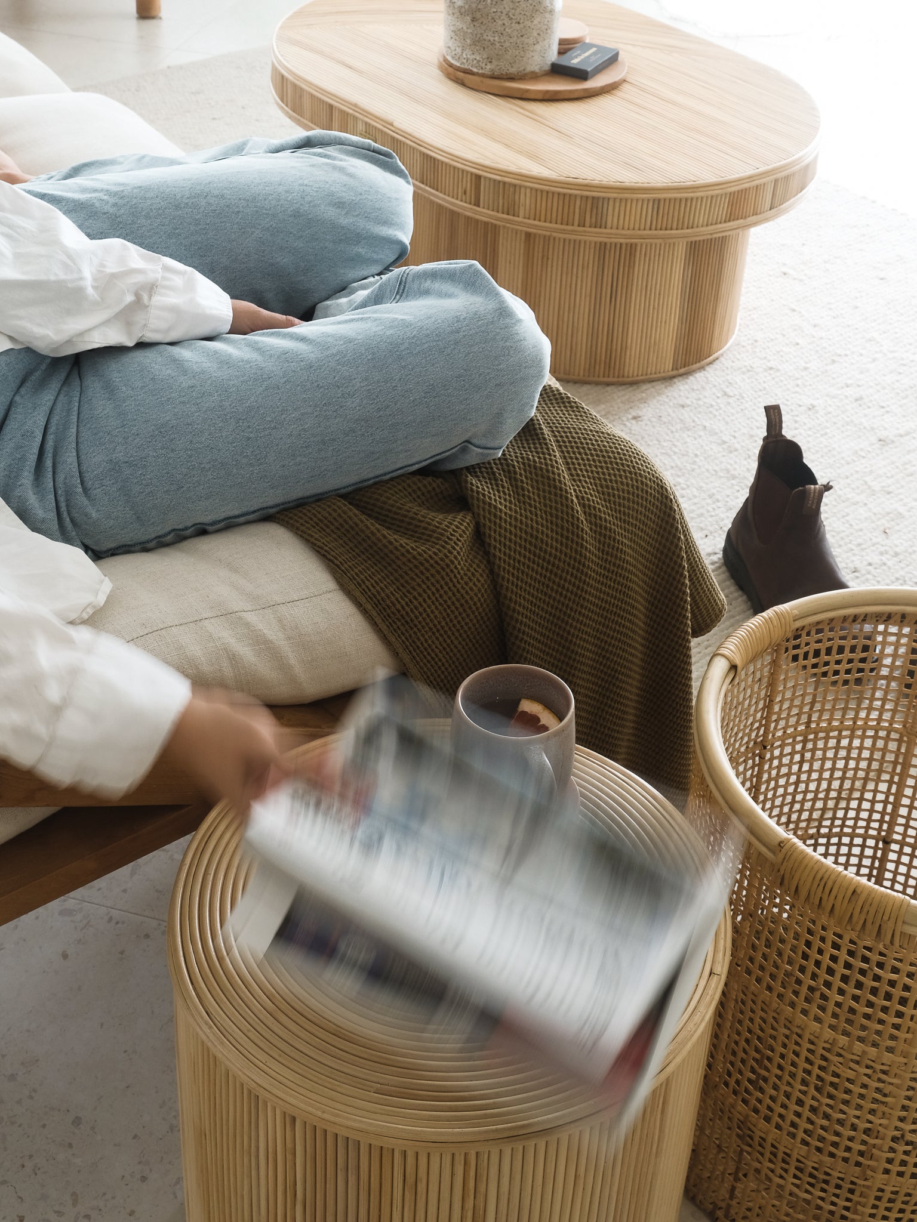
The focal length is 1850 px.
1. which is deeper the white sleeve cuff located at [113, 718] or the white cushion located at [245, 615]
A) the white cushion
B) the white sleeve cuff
A
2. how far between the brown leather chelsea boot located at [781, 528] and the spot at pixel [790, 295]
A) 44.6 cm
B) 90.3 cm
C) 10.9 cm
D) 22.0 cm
B
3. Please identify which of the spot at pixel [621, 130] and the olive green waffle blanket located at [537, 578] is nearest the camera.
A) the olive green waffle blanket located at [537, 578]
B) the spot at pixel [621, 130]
A
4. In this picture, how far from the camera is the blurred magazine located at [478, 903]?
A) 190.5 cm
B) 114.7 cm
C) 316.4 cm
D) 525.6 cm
B
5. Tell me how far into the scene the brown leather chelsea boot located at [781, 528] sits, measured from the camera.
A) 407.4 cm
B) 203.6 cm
B
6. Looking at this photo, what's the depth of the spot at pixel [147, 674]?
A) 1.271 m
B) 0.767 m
A
